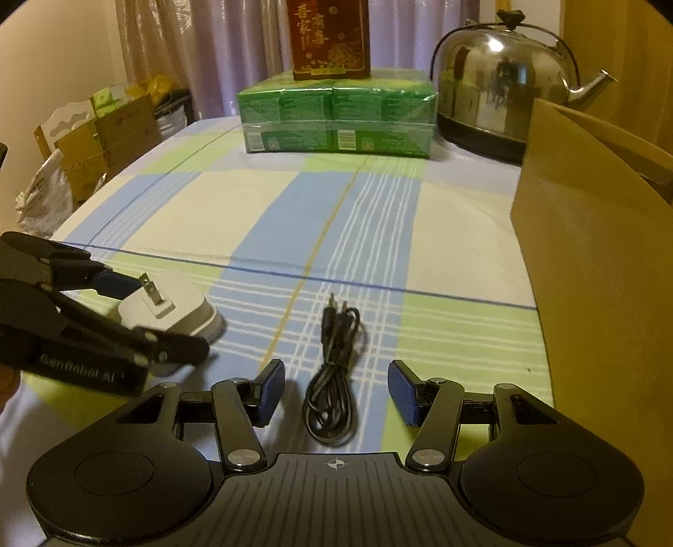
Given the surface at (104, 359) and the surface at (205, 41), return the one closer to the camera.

The surface at (104, 359) is closer.

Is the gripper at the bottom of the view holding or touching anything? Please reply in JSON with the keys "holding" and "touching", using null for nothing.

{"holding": null, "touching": null}

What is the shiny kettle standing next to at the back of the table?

The kettle is next to the green plastic-wrapped packages.

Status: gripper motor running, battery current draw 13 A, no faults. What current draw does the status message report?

The status message reports a current draw of 13 A.

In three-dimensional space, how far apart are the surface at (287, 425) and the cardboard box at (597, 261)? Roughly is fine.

About 18 cm.

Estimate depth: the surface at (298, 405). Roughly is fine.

Looks like 16 cm.

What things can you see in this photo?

I can see two black grippers, a bundled black cable, a white plug adapter, green packages, a red and gold box, a shiny kettle, cardboard boxes, a checked tablecloth and curtains.

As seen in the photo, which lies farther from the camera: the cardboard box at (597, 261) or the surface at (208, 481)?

The cardboard box at (597, 261) sits farther back.

